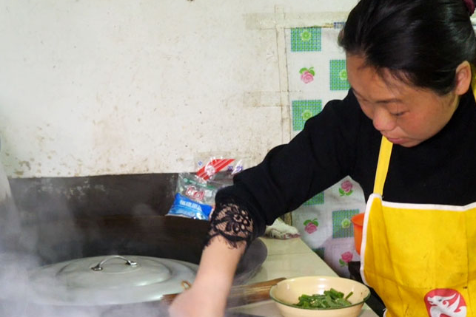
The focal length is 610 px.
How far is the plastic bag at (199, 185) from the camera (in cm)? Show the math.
Opposite edges: (166, 214), (240, 162)
True size ≈ 35.3 cm
Size in pixels = √((240 - 166)² + (214 - 162)²) = 90 px
Distance = focal length × true size / size in pixels = 610 × 35.3 / 90 = 239.3 cm
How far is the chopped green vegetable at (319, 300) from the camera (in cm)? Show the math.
Opposite edges: (294, 303), (352, 303)
True size ≈ 15.1 cm
Size in pixels = 352 - 294 = 58 px
Distance = focal length × true size / size in pixels = 610 × 15.1 / 58 = 158.8 cm
